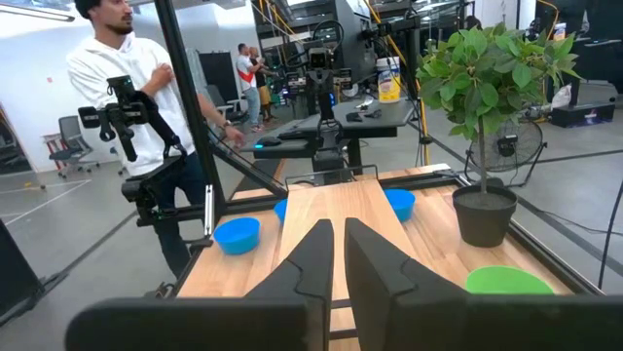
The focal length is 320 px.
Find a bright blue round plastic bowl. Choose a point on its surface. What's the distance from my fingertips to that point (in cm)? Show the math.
Where the fingertips would meet: pixel (338, 231), depth ≈ 10.9 cm
Bright blue round plastic bowl: pixel (245, 239), depth ≈ 75.1 cm
Ahead = object depth - fingertip depth = 75.1 - 10.9 = 64.2 cm
Right of the fingertips ≈ -15.9 cm
Down from the fingertips ≈ 12.9 cm
Total distance = √(ahead² + right² + down²) = √(64.2² + (-15.9)² + 12.9²) = 67.4 cm
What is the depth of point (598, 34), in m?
3.544
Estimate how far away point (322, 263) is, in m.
0.072
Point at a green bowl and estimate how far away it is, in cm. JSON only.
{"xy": [494, 279], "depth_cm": 52.8}
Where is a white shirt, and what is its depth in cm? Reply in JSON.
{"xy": [111, 59], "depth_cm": 120.3}
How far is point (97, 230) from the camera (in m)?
3.006
